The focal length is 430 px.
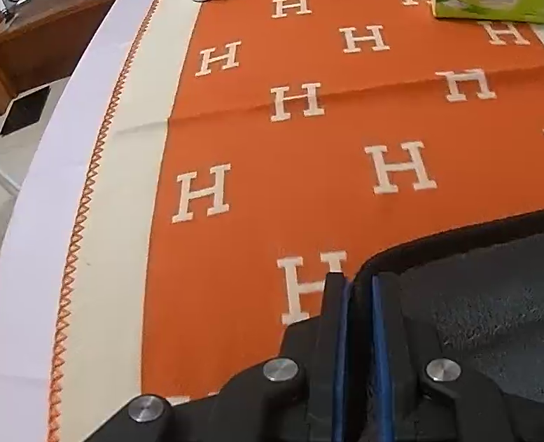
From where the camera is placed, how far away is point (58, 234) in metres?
0.341

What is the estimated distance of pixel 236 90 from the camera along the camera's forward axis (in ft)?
1.279

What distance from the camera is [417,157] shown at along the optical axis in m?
0.304

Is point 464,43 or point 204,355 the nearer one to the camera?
point 204,355

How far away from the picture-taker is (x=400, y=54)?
1.228 ft

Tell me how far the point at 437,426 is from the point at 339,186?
0.814 ft

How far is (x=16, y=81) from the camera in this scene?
1943 millimetres

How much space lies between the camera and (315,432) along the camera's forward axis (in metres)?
0.069

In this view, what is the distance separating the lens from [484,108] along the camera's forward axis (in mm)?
317

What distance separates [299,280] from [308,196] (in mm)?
65

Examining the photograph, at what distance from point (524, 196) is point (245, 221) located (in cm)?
20.0

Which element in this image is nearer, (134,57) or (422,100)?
(422,100)

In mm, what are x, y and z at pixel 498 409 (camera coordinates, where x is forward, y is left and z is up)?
(63, -38, -34)

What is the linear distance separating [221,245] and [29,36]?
2.059 m

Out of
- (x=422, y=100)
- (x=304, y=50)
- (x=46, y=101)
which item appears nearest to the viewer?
(x=422, y=100)

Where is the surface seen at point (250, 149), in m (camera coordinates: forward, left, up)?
(0.344, 0.017, 0.057)

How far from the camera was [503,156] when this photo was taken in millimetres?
288

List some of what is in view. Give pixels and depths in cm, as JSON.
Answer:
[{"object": "orange H-patterned cloth", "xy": [353, 94], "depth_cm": 35.4}, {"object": "worktop", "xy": [24, 265], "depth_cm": 33.1}]
